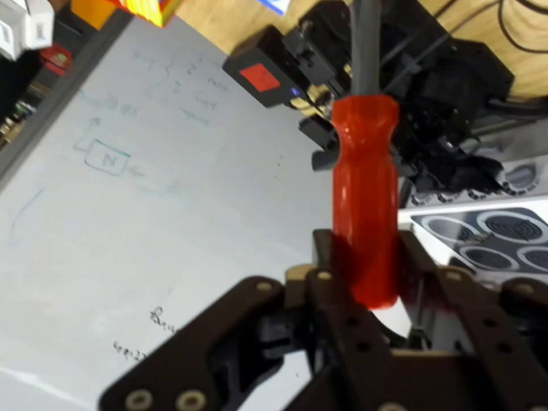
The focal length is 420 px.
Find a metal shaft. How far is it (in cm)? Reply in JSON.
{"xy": [365, 57], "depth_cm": 16.3}
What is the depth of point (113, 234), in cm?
111.3
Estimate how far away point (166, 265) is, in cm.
114.4
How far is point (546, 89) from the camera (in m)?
0.528
